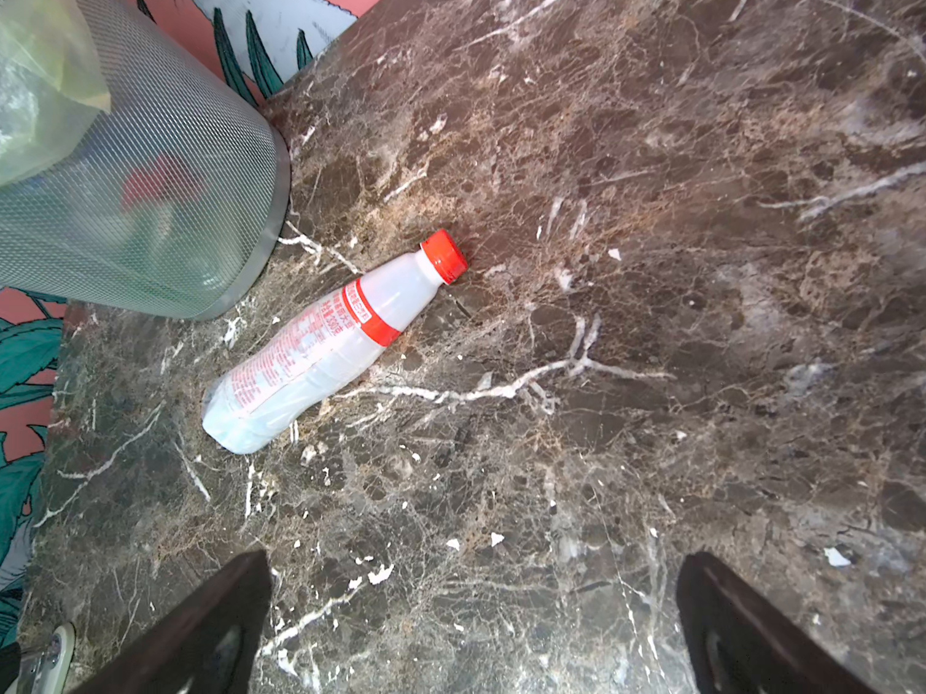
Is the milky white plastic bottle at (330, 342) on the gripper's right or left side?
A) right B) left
B
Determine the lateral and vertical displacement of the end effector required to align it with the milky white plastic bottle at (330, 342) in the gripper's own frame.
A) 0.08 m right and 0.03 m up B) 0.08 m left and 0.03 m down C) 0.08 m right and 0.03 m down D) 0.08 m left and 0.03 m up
B
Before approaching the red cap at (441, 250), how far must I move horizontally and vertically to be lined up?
0.02 m left and 0.02 m up.
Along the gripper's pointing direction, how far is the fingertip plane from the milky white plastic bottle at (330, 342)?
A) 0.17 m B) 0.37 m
A
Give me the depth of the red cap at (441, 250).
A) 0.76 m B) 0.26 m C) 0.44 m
B
